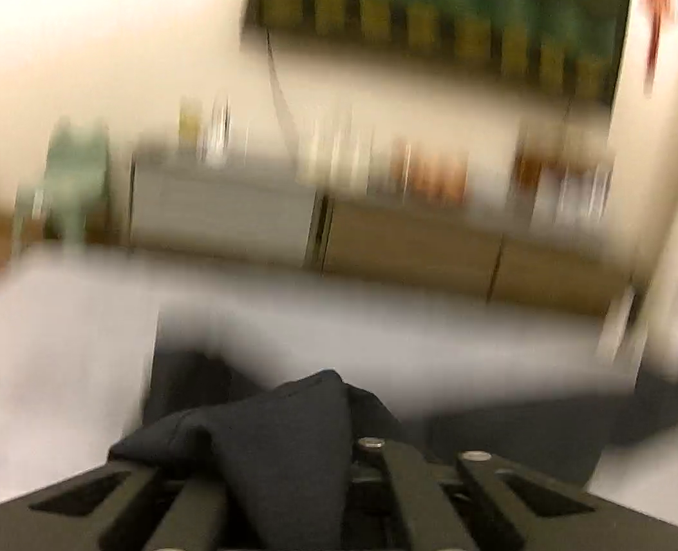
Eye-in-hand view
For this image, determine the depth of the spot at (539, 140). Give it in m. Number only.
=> 1.75
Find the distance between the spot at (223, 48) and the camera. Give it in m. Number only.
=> 1.61
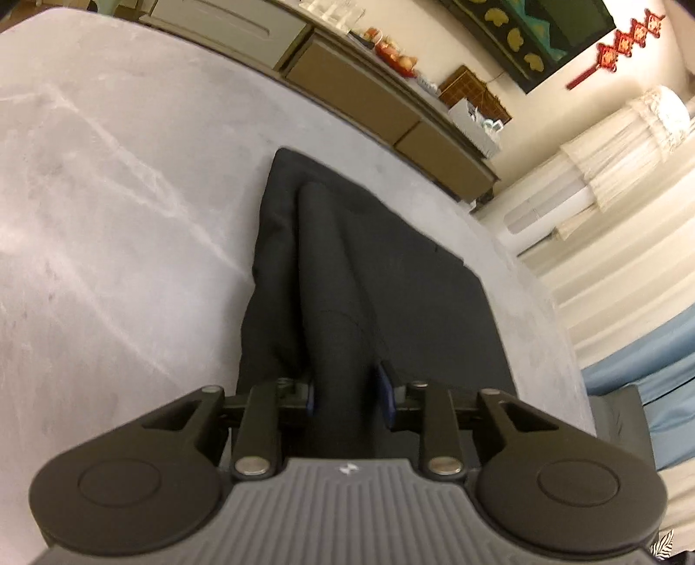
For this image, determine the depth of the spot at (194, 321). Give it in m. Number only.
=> 0.16
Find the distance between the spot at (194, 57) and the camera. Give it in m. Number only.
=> 0.27
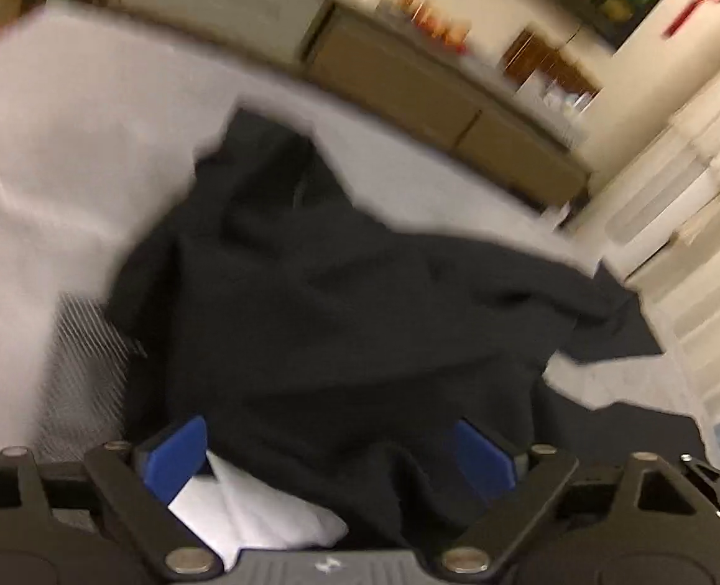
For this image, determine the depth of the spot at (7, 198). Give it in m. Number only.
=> 0.26
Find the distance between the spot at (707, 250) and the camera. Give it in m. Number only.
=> 1.74
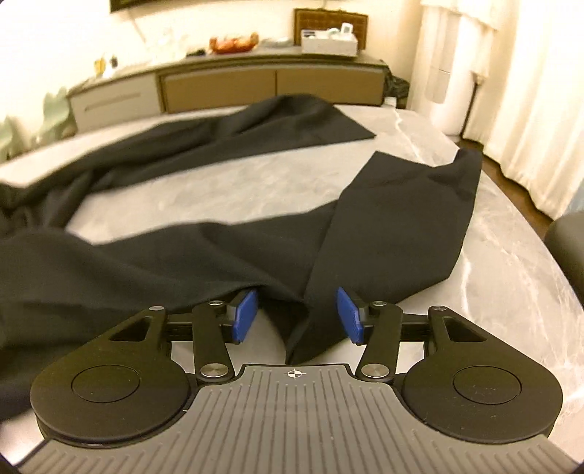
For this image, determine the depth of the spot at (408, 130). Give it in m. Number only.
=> 0.41
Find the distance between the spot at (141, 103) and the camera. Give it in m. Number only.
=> 1.13
